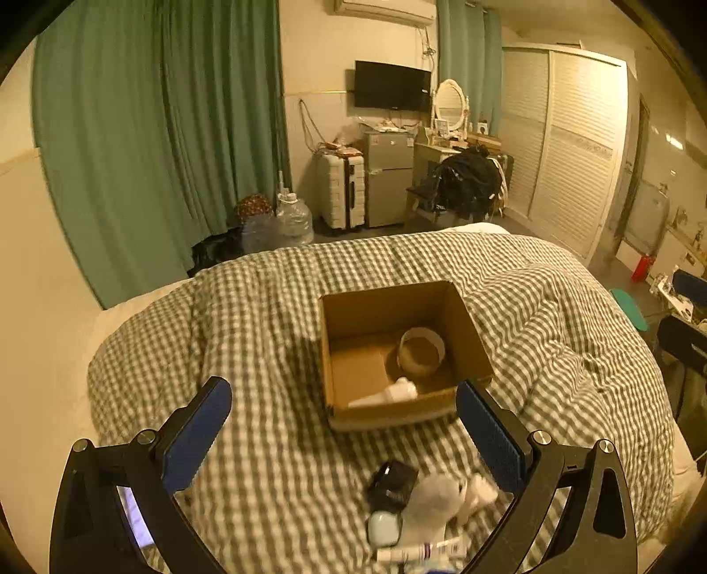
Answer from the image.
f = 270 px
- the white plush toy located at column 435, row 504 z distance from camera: 24cm
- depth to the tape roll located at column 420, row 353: 45cm
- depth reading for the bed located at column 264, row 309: 48cm
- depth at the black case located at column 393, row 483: 28cm
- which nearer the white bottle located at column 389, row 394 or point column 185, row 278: the white bottle located at column 389, row 394
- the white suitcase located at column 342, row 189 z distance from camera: 184cm
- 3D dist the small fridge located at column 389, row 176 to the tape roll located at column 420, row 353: 181cm
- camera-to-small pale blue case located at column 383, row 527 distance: 24cm
